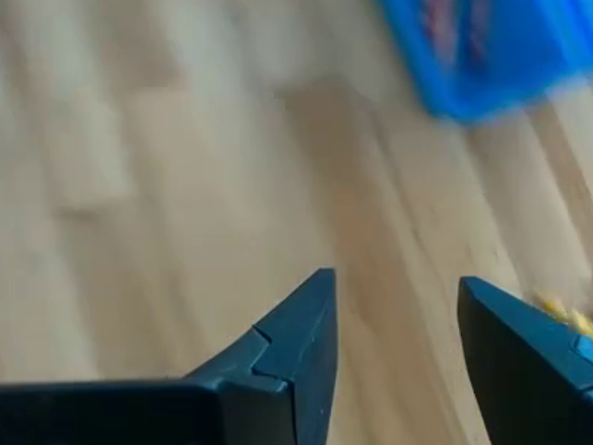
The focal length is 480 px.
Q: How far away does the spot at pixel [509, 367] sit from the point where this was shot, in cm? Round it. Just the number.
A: 8
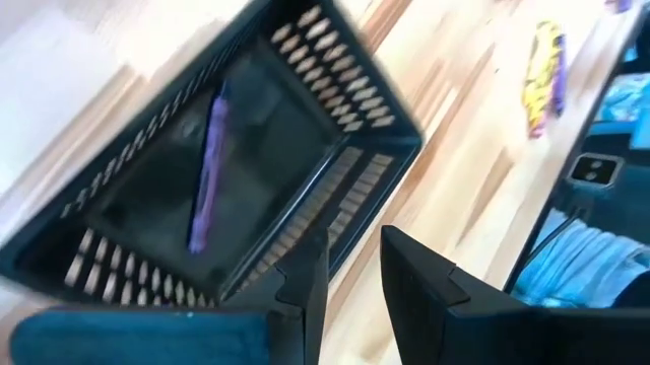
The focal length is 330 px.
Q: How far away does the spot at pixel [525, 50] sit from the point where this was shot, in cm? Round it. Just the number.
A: 33
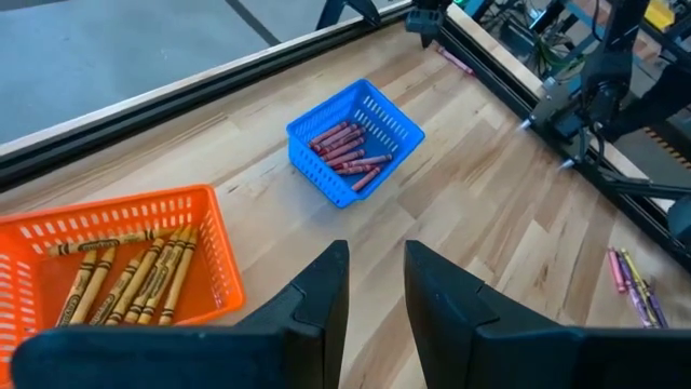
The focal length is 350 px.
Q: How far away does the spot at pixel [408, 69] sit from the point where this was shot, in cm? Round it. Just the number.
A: 61
